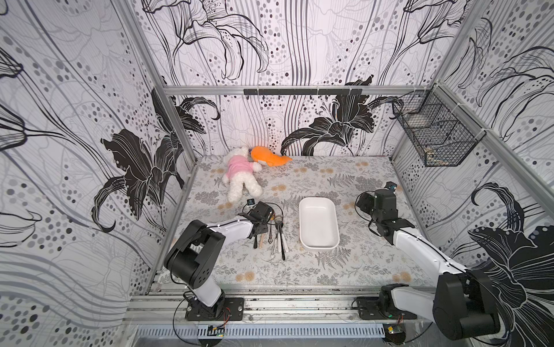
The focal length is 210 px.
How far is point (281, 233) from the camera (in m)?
0.929
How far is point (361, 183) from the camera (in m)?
1.127
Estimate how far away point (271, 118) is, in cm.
108.3
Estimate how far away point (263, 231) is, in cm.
86.9
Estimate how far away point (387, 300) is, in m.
0.662
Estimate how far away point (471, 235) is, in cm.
75.4
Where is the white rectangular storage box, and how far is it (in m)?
(318, 228), 0.944 m
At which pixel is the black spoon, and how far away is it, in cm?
(281, 245), 90.0 cm
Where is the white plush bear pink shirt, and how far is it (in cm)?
(239, 171), 104.9 cm
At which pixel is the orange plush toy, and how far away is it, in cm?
(261, 154), 116.9 cm
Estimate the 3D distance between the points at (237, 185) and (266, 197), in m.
0.157
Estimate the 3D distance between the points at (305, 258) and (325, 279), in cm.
11.0
